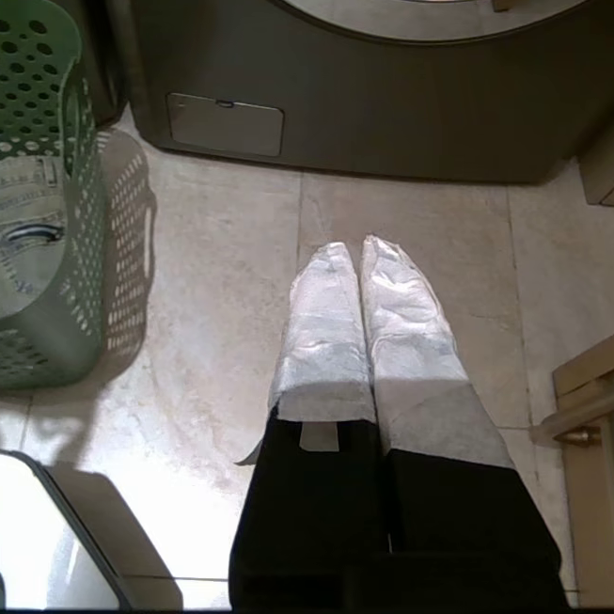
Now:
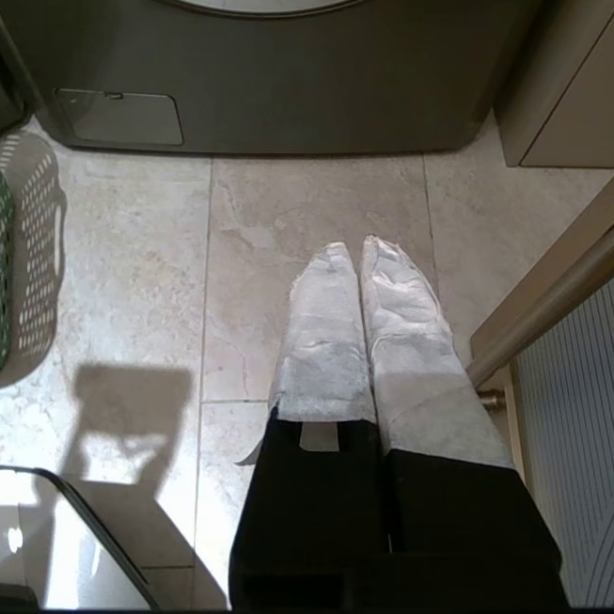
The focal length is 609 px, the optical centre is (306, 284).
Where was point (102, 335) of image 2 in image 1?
[191, 341]
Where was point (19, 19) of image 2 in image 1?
[152, 22]
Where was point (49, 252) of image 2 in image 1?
[139, 254]
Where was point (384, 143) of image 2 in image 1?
[474, 171]
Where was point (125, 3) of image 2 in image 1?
[265, 17]
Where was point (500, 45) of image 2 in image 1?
out of view
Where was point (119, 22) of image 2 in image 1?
[253, 35]
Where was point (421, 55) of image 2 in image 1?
[538, 92]
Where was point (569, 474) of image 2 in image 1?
out of view
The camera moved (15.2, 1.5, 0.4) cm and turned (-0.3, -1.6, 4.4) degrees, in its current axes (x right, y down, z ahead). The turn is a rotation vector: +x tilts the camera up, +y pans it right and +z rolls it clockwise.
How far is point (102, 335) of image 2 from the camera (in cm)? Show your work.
Match in image 1: (191, 341)
Lens distortion: small
Without the rotation = (191, 341) rotated by (0.3, 1.6, -4.4) degrees = (213, 345)
Shift in x = 213 − 102 = 111 px
Pixels from centre = 213 − 306 = -93 px
Depth = (focal length × move right − pixels from centre × move ahead) / shift = (609 × 15.2 − (-93) × 0.4) / 111 = (9256.8 − (-37.2)) / 111 = 9294 / 111 = 83.7 cm
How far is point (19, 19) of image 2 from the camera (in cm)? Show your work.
Match in image 1: (152, 22)
Lens distortion: small
Without the rotation = (152, 22) rotated by (0.3, 1.6, -4.4) degrees = (150, 32)
Shift in x = 150 − 19 = 131 px
Pixels from centre = 150 − 306 = -156 px
Depth = (focal length × move right − pixels from centre × move ahead) / shift = (609 × 15.2 − (-156) × 0.4) / 131 = (9256.8 − (-62.4)) / 131 = 9319.2 / 131 = 71.1 cm
